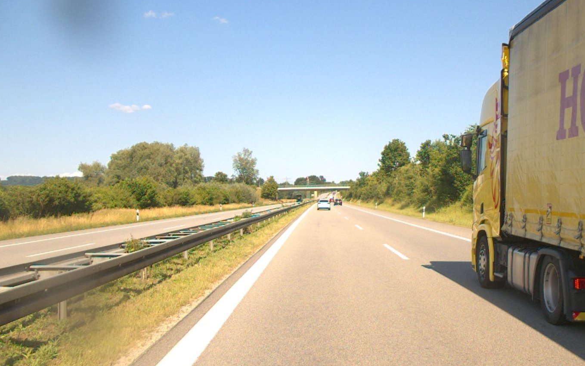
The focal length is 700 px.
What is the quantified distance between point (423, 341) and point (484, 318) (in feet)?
5.33

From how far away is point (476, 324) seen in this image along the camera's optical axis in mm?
8367

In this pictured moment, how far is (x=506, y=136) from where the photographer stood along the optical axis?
11125 millimetres

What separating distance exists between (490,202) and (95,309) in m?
6.89

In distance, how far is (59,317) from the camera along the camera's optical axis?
867 cm

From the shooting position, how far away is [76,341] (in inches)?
285

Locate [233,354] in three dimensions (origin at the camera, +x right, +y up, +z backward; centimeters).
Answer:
(-58, -160, -682)

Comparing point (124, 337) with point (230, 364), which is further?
point (124, 337)

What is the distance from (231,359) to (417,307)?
373cm

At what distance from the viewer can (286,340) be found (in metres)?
7.40

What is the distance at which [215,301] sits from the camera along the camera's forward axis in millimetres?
10257

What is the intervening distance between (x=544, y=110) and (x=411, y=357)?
4.00 m

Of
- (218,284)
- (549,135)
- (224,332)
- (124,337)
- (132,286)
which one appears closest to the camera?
(124,337)

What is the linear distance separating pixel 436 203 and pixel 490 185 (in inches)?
2427

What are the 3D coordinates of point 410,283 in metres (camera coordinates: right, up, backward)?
(2.13, -1.74, -12.49)

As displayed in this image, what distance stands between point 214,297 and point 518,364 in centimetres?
546

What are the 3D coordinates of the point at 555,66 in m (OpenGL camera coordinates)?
(3.32, 1.40, -8.63)

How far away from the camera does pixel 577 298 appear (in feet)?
25.6

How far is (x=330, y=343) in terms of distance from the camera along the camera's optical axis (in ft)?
24.3

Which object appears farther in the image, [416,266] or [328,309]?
[416,266]

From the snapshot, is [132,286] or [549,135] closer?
[549,135]

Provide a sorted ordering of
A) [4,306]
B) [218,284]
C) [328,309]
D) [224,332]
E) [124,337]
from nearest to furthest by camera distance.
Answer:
[4,306]
[124,337]
[224,332]
[328,309]
[218,284]

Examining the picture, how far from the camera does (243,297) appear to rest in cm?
1069
